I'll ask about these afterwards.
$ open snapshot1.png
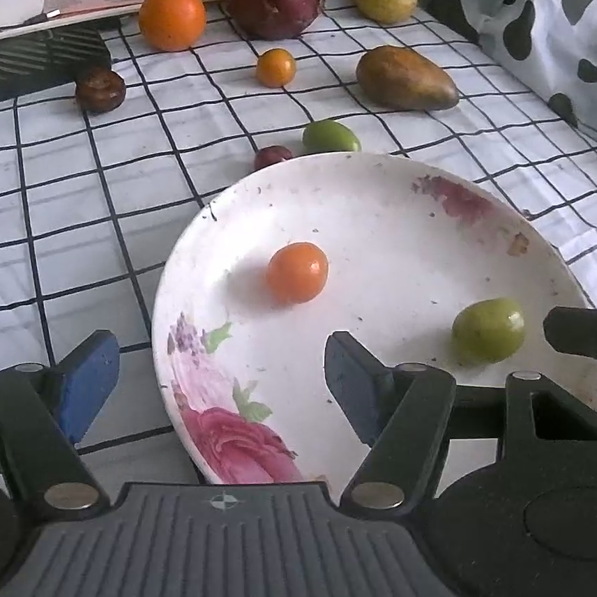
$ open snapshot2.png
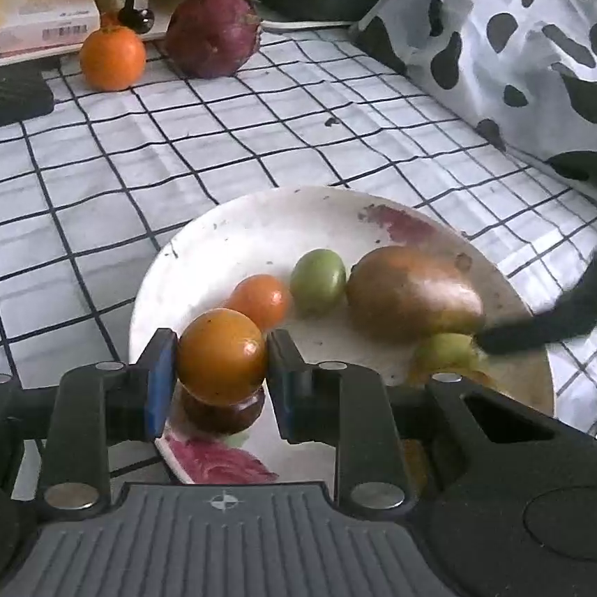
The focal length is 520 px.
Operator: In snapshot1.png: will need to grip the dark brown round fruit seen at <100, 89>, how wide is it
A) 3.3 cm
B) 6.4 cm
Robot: A)
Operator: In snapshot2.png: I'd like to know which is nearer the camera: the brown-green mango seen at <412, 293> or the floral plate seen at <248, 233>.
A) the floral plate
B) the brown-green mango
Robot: B)
